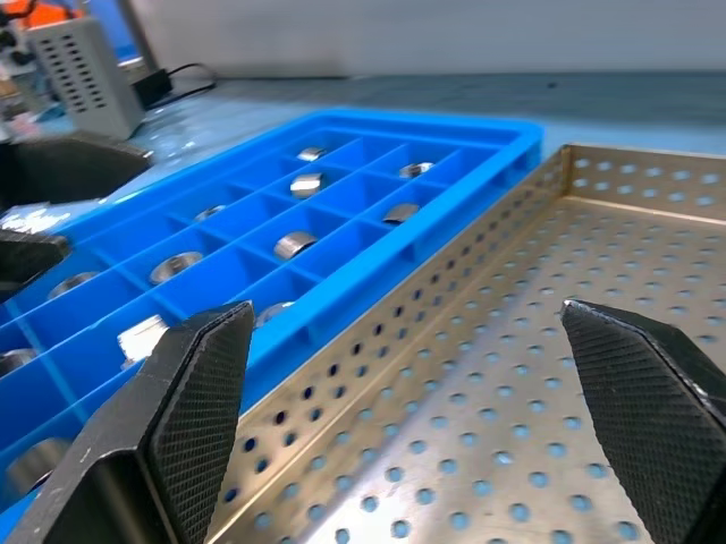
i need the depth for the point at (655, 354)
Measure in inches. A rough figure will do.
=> 3 in
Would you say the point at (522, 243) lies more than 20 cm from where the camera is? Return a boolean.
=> true
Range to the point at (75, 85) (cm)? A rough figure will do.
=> 68 cm
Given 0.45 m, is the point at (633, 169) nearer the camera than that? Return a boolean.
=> true
